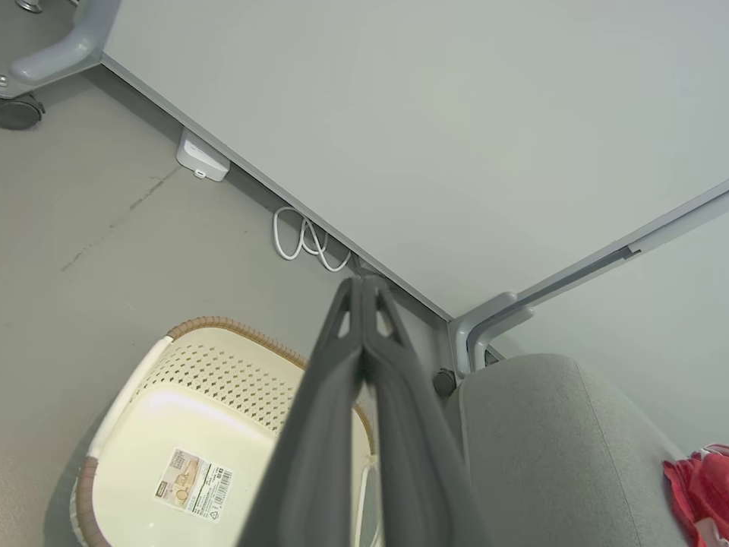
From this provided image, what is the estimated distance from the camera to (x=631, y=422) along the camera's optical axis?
58.0 centimetres

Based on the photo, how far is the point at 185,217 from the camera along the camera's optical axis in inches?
25.40

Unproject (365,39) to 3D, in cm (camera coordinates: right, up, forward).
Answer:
(0.1, 35.6, 54.6)

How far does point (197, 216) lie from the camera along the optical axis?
66.3 centimetres

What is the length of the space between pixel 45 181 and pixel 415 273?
2.233 feet

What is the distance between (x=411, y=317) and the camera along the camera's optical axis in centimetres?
96.9

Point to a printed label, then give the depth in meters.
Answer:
[194, 482], 0.445 meters

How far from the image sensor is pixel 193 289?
1.918 feet

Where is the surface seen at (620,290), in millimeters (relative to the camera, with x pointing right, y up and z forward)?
(590, -40, 840)

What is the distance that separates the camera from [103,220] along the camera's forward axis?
54.0 cm

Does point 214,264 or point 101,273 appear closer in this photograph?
point 101,273

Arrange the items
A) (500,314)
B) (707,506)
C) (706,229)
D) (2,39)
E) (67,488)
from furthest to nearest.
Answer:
(500,314), (706,229), (2,39), (707,506), (67,488)

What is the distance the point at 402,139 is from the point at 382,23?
180 millimetres

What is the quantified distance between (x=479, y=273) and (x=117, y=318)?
2.264 feet

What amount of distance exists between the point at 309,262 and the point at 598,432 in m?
0.593

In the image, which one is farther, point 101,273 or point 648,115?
point 648,115

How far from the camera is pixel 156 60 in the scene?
1.956 ft

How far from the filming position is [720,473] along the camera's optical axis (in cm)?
47.1
